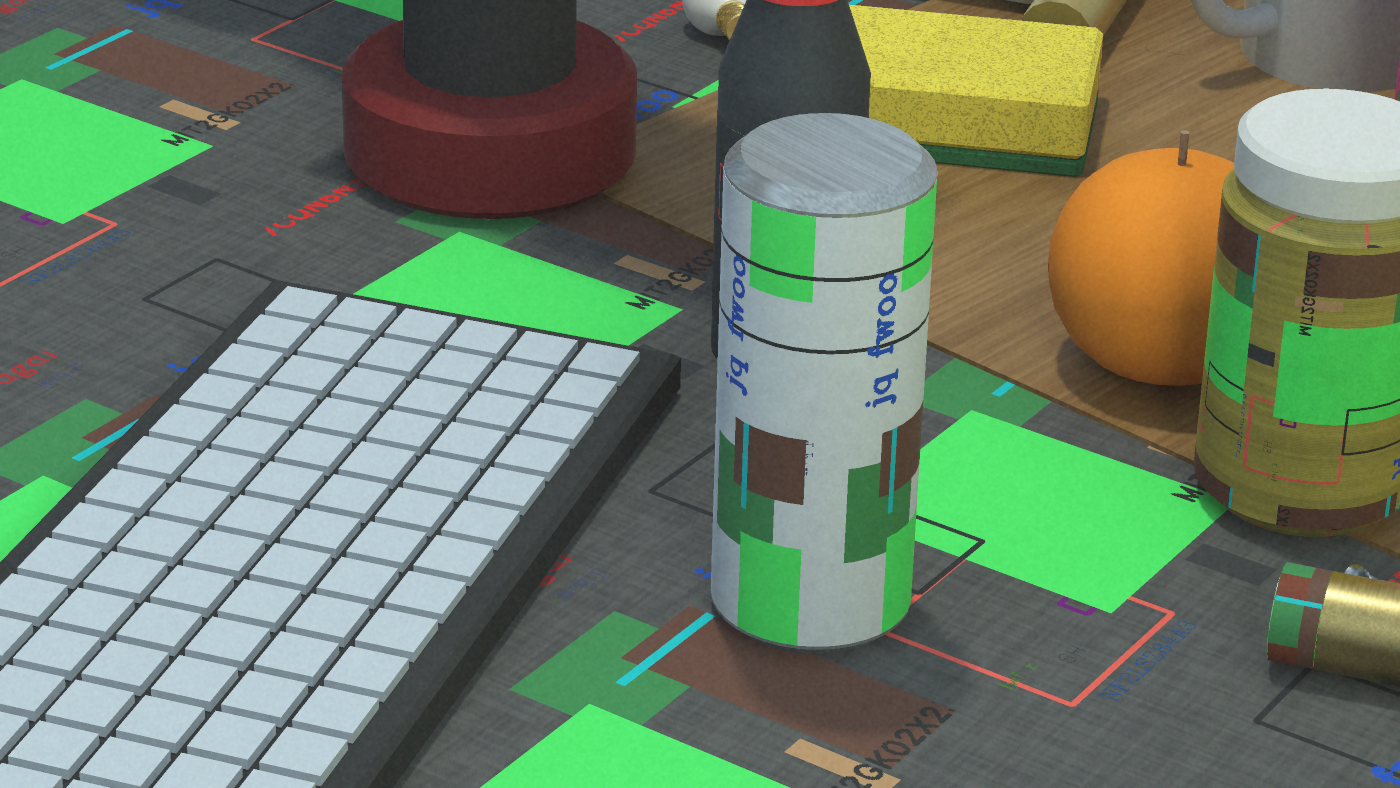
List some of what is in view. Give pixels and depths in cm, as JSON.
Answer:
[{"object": "can", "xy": [820, 379], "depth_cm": 91.4}, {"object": "bulb", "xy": [714, 15], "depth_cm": 128.4}]

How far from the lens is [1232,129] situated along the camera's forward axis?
1241 millimetres

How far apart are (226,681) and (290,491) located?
92 millimetres

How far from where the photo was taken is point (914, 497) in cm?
95.2

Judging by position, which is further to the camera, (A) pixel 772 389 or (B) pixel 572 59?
(B) pixel 572 59

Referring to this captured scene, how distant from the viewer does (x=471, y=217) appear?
116.8cm

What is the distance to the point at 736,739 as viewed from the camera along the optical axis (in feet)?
3.032

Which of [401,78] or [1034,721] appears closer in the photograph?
[1034,721]

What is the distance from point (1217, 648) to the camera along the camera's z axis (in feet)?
3.169

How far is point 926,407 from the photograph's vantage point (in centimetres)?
107.4

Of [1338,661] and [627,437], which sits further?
[627,437]

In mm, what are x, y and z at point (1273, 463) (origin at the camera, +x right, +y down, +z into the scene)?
(155, 19, 998)

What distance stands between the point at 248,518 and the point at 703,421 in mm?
150

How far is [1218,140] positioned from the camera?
48.53 inches

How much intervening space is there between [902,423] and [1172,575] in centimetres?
10.9

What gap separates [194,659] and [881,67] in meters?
0.386

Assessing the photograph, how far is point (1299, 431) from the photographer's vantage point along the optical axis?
0.991m

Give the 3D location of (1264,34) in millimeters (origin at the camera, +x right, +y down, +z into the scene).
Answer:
(196, -125, 1277)
